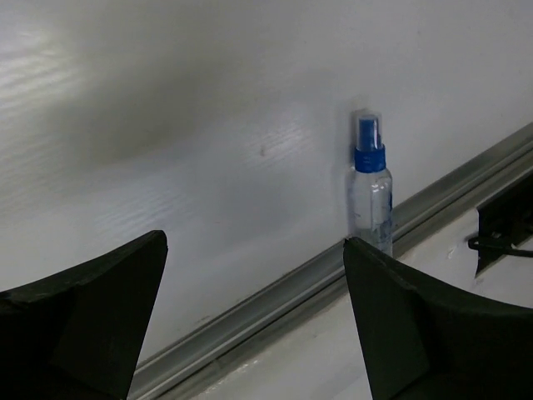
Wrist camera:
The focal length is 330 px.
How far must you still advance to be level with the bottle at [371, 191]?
Approx. 3.2 inches
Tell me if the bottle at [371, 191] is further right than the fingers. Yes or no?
Yes
